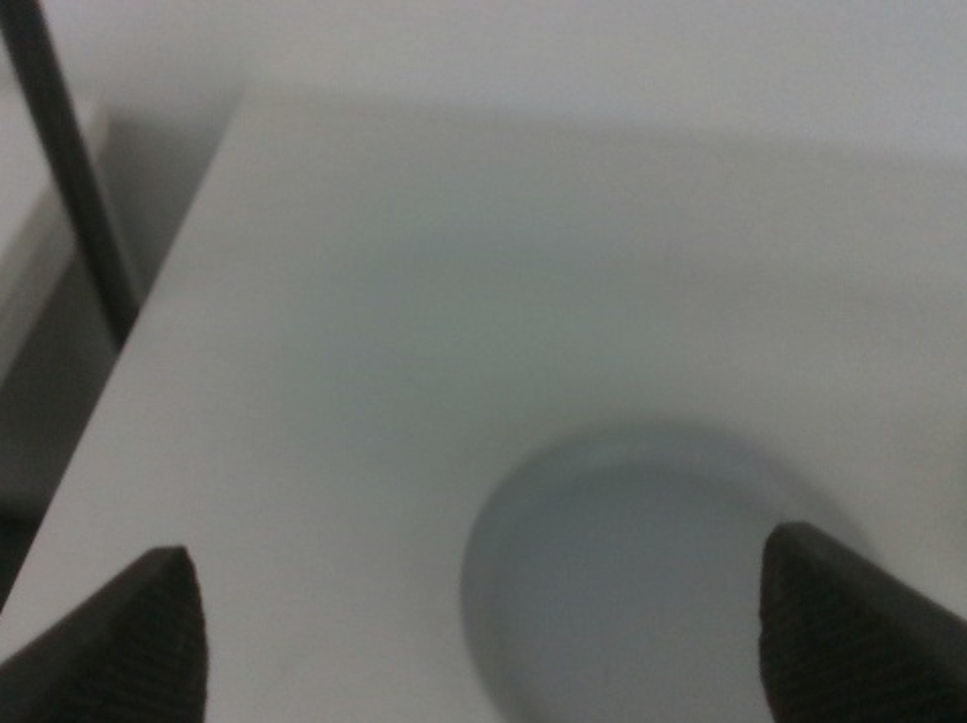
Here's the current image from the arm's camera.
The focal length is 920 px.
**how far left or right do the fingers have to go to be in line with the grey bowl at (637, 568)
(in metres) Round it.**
It comes to 0.07 metres to the right.

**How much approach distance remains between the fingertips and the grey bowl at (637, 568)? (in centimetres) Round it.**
Approx. 24 centimetres.

